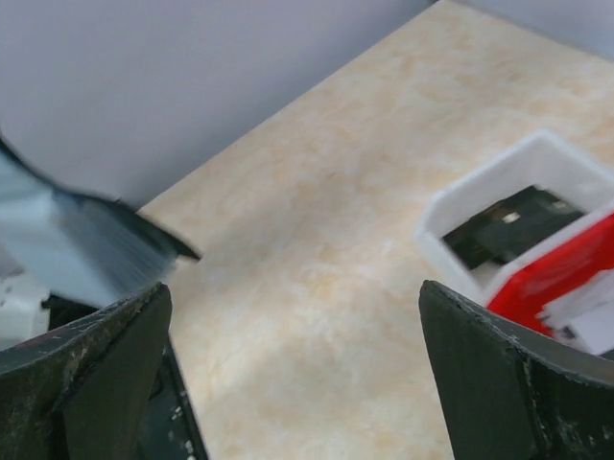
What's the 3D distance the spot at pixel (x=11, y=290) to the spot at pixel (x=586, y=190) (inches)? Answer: 24.2 in
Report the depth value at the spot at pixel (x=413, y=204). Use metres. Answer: 0.542 m
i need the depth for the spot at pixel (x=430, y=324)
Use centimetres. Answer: 13.7 cm
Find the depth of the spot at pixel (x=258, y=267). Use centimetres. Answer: 57.8 cm
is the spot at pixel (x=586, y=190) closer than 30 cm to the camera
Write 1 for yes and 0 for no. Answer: 0
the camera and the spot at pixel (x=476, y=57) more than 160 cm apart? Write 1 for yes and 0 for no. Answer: 0
